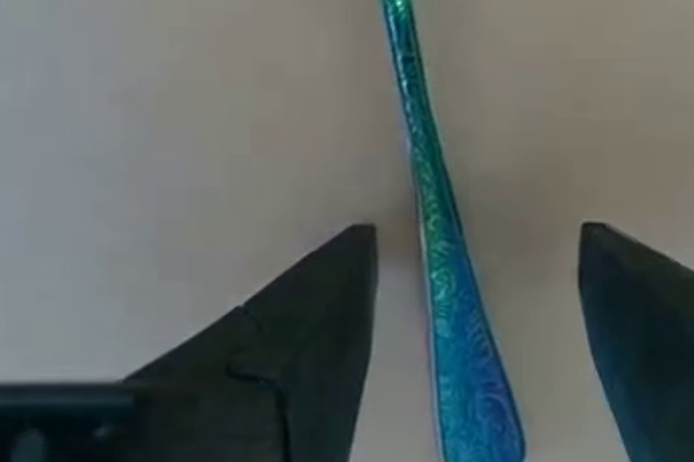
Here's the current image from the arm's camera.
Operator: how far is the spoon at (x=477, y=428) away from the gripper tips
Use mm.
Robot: 37 millimetres
